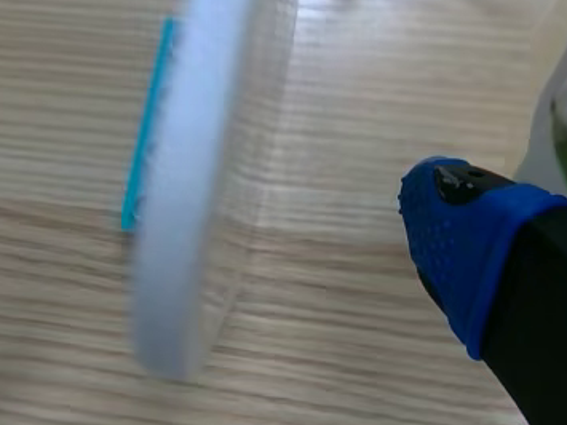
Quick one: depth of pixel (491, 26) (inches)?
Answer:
8.2in from the camera.
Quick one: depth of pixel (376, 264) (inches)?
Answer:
8.1in from the camera.
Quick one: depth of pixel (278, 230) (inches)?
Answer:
8.1in from the camera.
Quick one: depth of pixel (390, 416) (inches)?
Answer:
8.2in from the camera.
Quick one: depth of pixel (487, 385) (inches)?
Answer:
8.2in from the camera.
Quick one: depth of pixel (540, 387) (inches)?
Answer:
3.6in from the camera.
